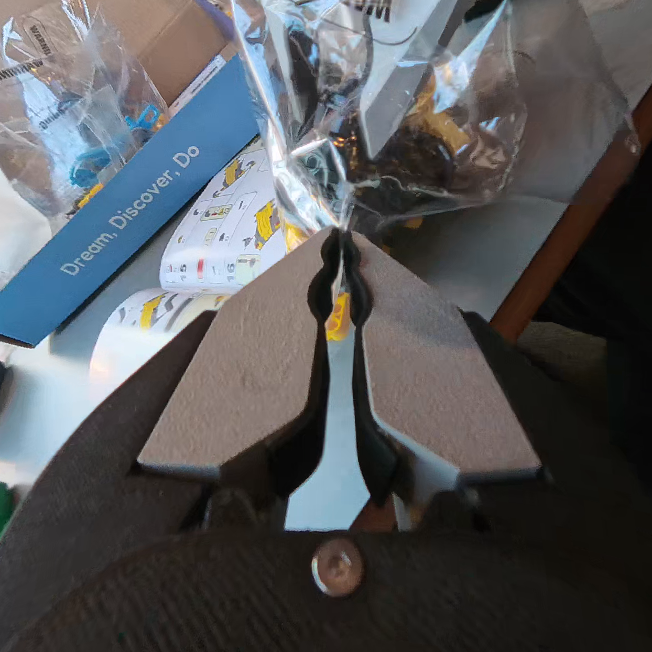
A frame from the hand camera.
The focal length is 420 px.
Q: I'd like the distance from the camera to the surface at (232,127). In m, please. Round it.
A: 0.32 m.
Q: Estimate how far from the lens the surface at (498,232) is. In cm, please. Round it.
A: 17 cm.
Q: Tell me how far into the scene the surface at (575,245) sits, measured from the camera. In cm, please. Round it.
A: 17 cm.
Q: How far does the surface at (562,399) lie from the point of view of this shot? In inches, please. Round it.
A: 3 in.
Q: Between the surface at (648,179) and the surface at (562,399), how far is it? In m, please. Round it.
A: 0.23 m.
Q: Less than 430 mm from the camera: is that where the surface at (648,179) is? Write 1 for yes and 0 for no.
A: 1
